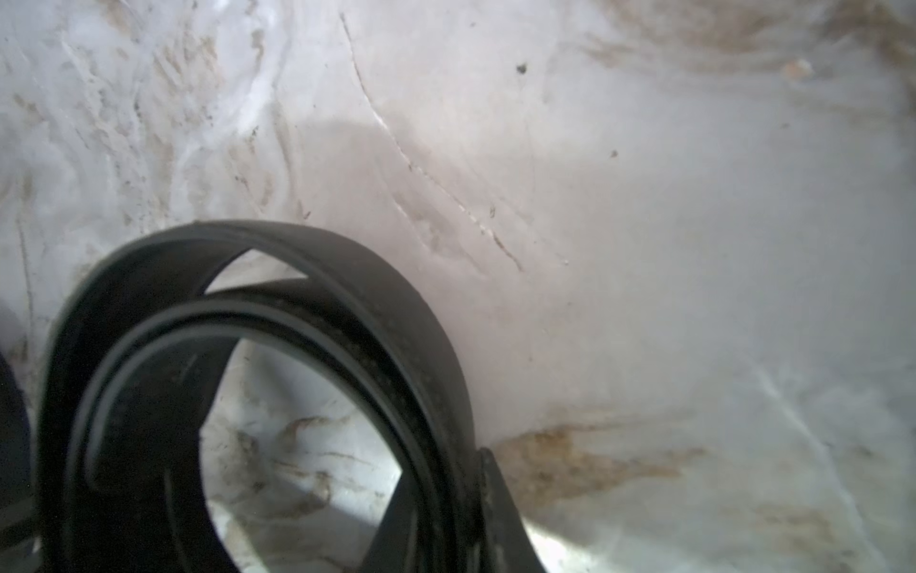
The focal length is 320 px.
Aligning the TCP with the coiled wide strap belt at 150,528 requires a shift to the left.
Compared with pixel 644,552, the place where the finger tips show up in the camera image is higher.
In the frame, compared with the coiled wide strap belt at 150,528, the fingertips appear higher.
